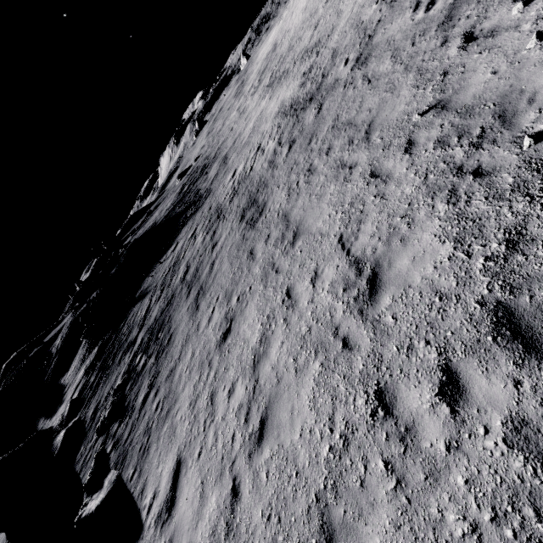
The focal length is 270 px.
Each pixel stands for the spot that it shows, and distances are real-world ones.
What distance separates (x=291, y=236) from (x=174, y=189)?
5748cm

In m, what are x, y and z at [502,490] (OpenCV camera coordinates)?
(2.59, 2.46, 3.04)

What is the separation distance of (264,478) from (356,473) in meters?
2.25

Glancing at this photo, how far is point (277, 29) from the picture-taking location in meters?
63.1

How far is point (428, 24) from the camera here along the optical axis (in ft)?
29.9

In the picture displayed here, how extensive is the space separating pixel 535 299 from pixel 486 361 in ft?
3.41

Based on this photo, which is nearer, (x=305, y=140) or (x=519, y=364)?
(x=519, y=364)

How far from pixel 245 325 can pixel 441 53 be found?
32.7 feet

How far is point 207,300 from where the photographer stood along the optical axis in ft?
41.8

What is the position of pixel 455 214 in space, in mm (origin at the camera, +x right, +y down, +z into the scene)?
(3449, -1075, 5098)

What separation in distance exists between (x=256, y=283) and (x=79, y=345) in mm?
27173

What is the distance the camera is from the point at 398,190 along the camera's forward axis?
6551 millimetres

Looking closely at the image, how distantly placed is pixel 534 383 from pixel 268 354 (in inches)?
211

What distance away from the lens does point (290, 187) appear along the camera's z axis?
1167cm

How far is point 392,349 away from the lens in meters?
4.80

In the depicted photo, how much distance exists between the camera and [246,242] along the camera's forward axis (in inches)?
496

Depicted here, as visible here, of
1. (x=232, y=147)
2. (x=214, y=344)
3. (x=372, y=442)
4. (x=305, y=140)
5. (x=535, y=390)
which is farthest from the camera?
(x=232, y=147)

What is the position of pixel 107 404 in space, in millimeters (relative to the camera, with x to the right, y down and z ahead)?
(-9439, 7634, 15609)

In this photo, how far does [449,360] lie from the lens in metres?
4.05

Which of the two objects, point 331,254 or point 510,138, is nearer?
point 510,138

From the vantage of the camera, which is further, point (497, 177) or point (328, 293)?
point (328, 293)

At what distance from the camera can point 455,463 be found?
136 inches

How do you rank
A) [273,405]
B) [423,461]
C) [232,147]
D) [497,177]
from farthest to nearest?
[232,147] > [273,405] > [497,177] > [423,461]
